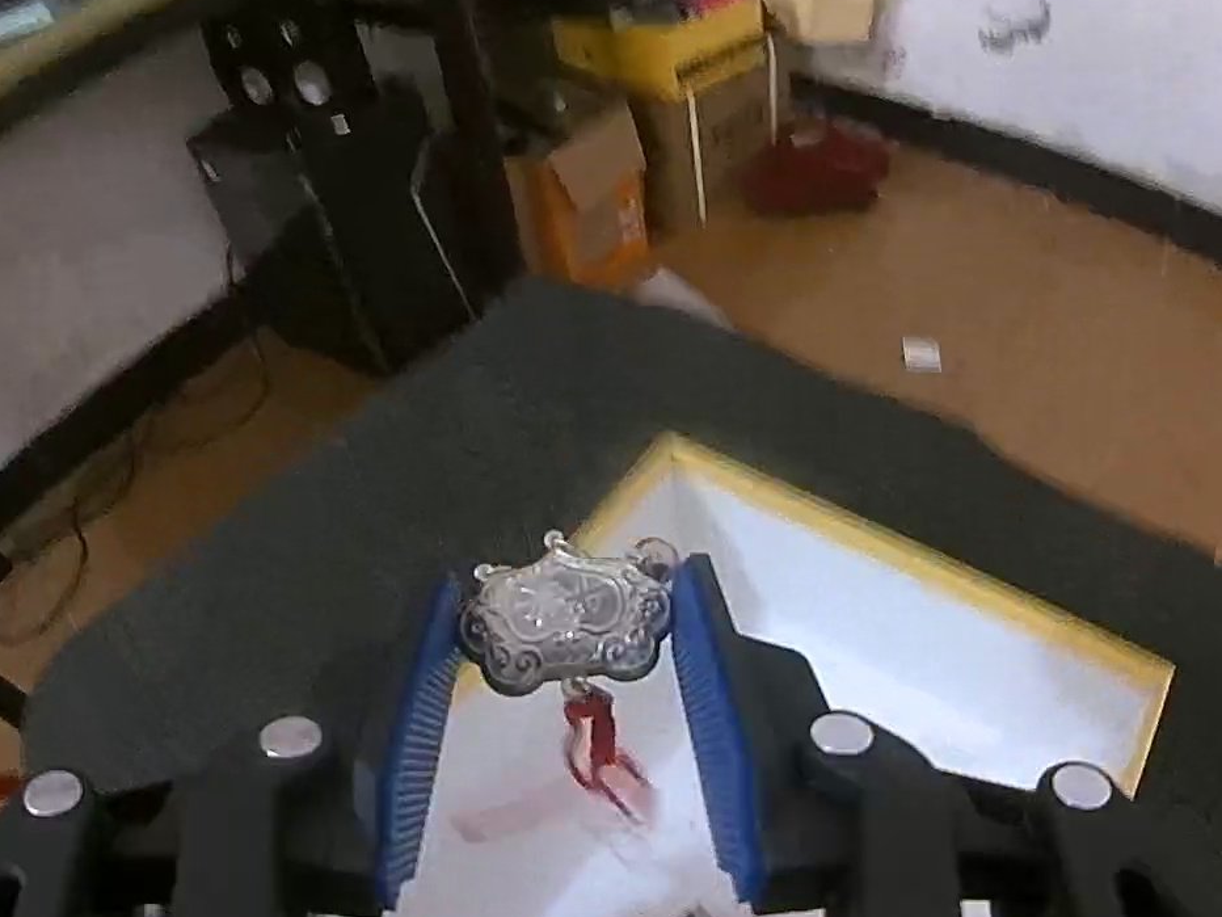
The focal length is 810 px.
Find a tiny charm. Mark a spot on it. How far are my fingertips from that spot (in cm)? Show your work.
Where the fingertips would meet: at (574, 610), depth ≈ 12.9 cm
Tiny charm: at (567, 615), depth ≈ 11.8 cm
Forward = object depth − fingertip depth = 11.8 − 12.9 = -1.1 cm
Right of the fingertips ≈ -0.1 cm
Down from the fingertips ≈ -0.2 cm
Straight-line distance = √(forward² + right² + down²) = √((-1.1)² + (-0.1)² + (-0.2)²) = 1.1 cm
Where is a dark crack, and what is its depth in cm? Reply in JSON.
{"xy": [1005, 34], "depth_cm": 121.1}
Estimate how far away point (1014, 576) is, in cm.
38.5
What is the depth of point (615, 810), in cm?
33.8
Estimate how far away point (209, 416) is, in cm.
128.8
